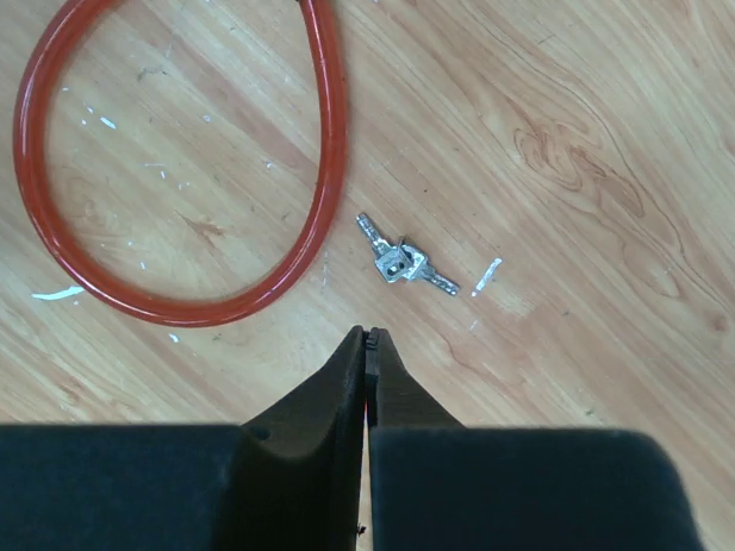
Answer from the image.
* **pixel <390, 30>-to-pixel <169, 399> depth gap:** 72 mm
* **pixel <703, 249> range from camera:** 269 mm
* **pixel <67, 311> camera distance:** 313 mm
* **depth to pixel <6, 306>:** 316 mm
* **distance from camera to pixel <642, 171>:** 261 mm
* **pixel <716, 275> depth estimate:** 273 mm
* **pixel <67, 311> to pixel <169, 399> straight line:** 80 mm
